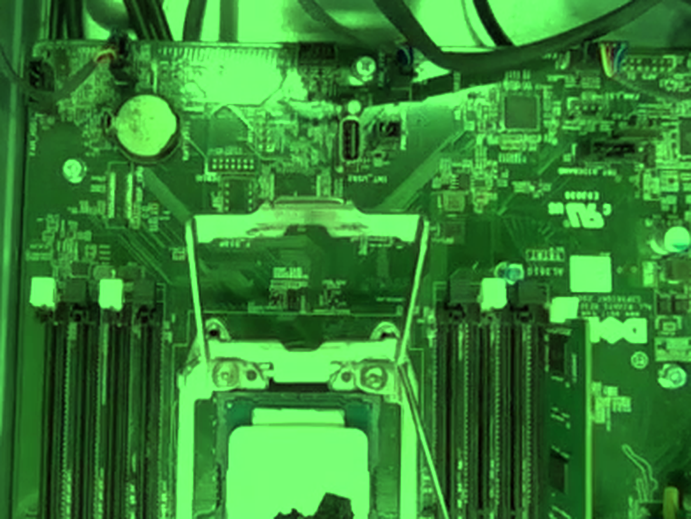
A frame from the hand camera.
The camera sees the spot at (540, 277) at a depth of 0.236 m.
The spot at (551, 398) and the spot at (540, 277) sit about 0.039 m from each other.
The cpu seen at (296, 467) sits 0.215 m from the camera.
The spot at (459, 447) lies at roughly 0.227 m from the camera.
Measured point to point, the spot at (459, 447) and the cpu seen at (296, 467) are 0.053 m apart.
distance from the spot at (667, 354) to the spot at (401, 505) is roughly 0.100 m
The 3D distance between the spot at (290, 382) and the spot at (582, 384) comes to 0.085 m.
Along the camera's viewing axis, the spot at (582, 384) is 0.203 m out.
